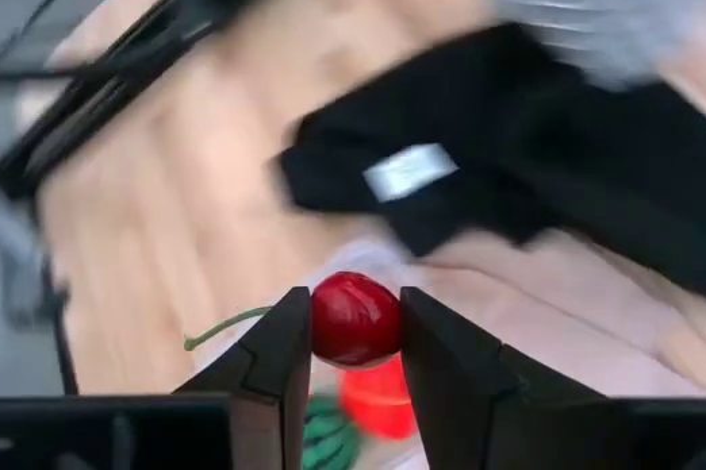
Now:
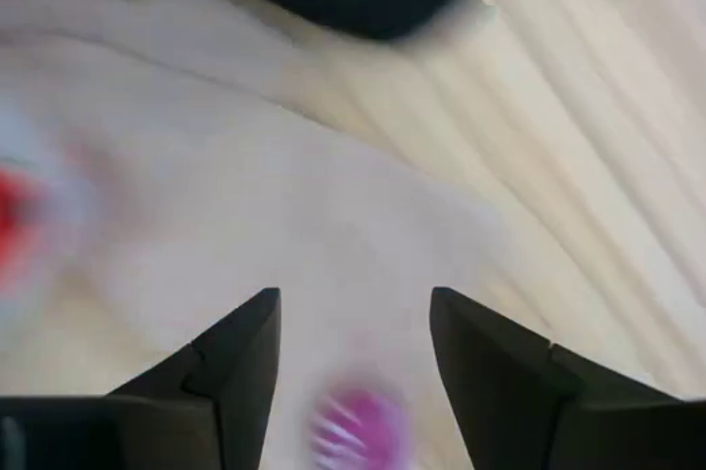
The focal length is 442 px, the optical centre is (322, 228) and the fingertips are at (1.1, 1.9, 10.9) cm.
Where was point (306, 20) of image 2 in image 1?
[679, 287]
